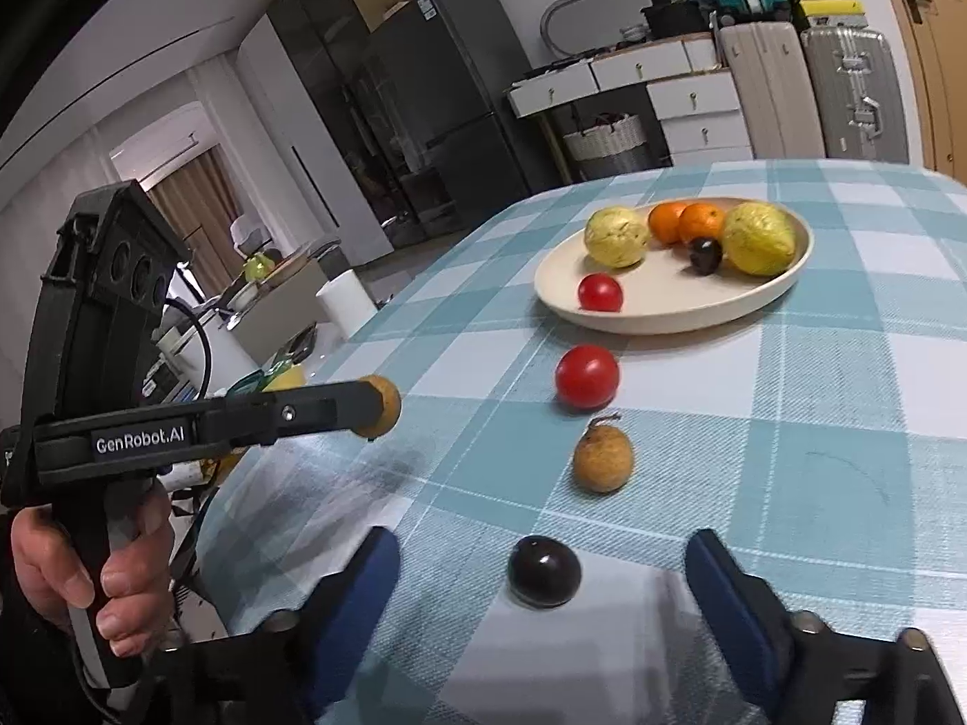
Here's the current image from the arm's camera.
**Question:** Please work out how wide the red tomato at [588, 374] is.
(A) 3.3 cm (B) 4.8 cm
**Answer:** (A)

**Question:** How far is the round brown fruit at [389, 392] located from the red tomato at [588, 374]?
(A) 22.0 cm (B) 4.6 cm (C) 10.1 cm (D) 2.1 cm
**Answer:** (C)

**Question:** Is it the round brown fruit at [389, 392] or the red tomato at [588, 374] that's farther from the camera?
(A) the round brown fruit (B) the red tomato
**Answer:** (B)

